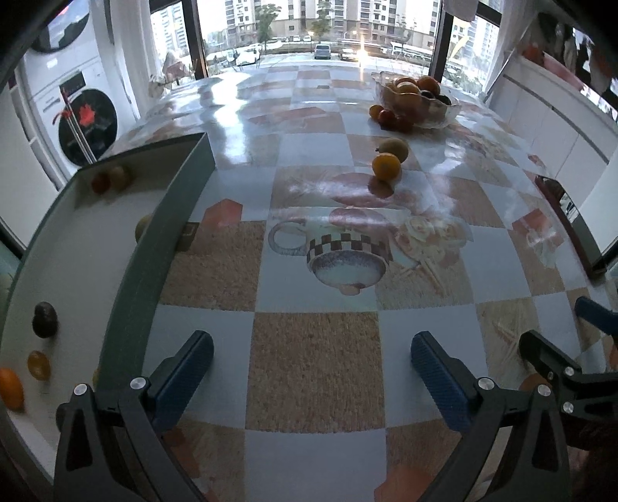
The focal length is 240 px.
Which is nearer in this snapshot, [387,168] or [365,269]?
[365,269]

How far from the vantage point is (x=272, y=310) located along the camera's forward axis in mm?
125

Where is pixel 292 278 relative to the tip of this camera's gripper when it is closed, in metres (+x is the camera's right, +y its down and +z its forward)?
(-0.010, -0.027, 0.005)

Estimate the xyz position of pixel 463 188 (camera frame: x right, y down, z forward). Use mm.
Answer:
(144, -71, 183)

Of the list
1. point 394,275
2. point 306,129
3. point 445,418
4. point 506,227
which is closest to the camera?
point 445,418

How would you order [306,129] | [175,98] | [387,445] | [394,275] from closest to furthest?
[387,445], [394,275], [306,129], [175,98]

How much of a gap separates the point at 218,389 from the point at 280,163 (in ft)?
0.590

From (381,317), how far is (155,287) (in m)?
0.132

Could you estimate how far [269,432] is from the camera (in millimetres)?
91

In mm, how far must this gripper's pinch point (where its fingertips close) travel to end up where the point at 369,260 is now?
53

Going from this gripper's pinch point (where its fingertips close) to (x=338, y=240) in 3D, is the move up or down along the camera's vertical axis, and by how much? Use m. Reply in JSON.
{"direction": "up", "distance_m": 0.050}

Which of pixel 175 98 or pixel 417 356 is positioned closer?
pixel 417 356

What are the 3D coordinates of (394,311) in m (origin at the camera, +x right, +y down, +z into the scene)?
(0.046, 0.026, 0.124)

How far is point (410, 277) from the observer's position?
0.135 metres

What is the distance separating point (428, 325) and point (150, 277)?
160mm

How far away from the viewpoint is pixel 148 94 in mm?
1031

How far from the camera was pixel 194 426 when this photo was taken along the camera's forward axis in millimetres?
89

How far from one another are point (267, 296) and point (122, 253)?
0.126 meters

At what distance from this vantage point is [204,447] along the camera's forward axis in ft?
0.272

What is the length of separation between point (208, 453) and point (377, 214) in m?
0.181

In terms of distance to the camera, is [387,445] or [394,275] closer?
[387,445]

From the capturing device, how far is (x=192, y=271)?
0.452ft

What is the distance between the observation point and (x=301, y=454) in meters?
0.084

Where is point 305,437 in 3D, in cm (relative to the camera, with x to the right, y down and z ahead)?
(-0.3, 8.0, 8.9)

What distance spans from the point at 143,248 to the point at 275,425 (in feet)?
0.373

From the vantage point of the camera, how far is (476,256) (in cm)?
14.2

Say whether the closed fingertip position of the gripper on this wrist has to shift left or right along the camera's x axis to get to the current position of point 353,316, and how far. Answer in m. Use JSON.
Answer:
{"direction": "right", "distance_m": 0.023}
